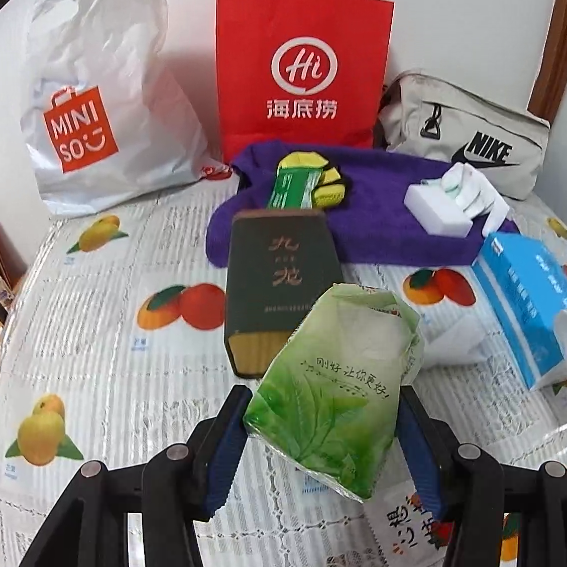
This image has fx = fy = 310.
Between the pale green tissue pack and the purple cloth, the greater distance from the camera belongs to the purple cloth.
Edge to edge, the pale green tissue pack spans 4.9 centimetres.
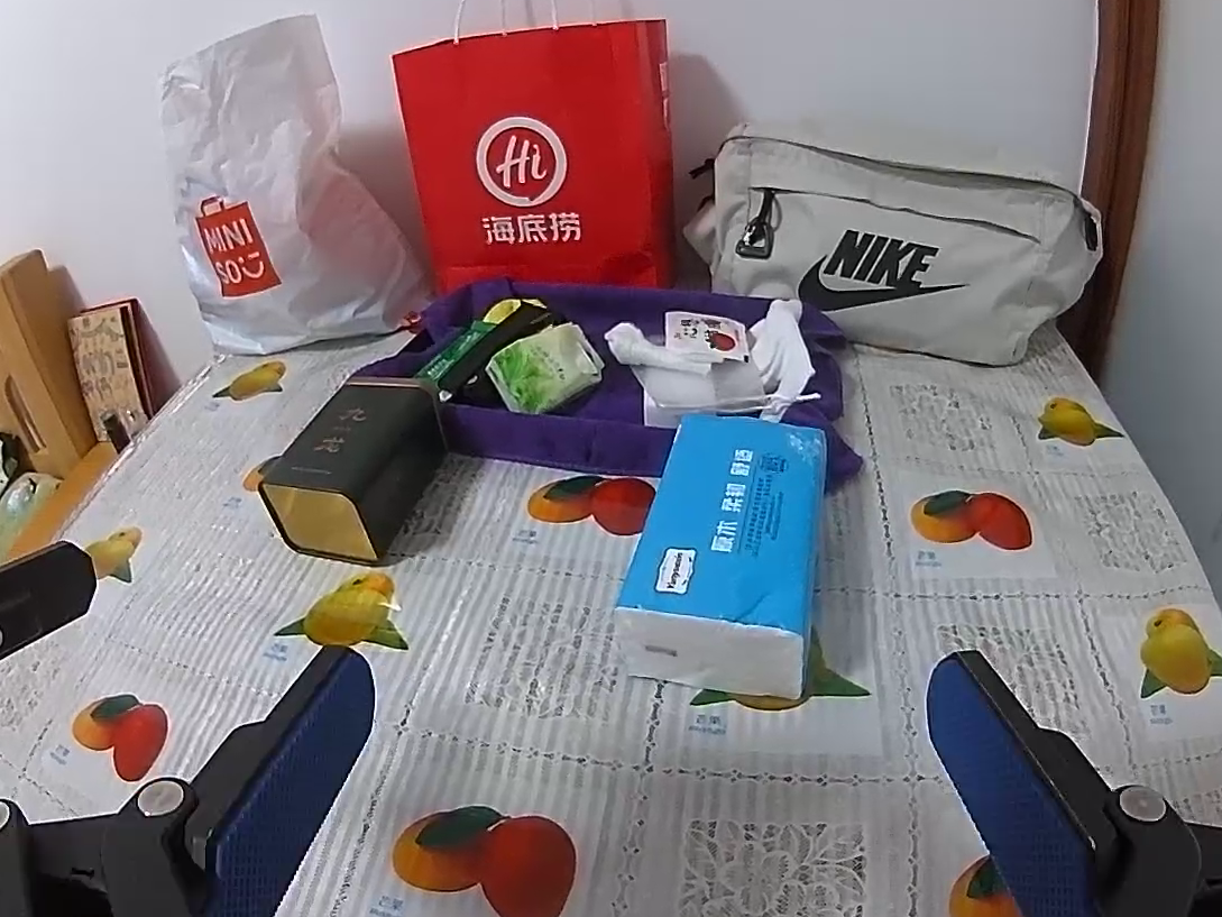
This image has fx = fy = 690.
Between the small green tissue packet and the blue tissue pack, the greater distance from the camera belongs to the small green tissue packet.
